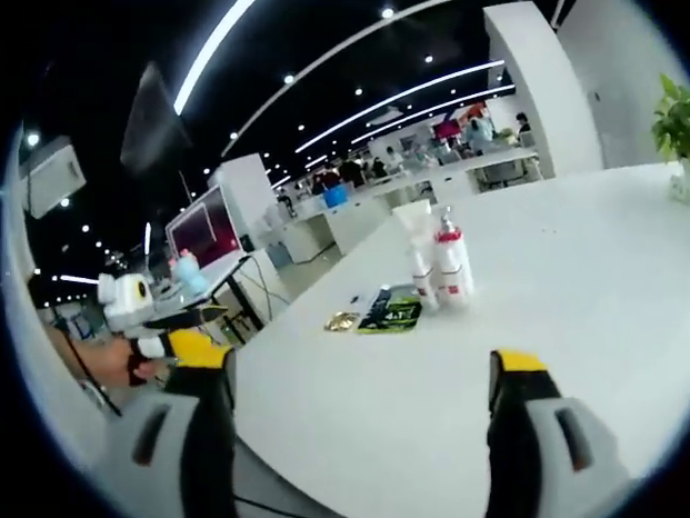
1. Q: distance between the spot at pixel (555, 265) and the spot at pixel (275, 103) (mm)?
4115 mm.
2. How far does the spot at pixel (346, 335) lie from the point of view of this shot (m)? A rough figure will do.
0.43 m.
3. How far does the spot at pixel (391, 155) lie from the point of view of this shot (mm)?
5042 mm.
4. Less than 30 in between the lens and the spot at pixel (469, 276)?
Yes.
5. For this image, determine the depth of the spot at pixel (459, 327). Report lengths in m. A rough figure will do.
0.31 m.
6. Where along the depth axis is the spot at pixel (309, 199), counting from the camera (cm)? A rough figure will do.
351 cm.
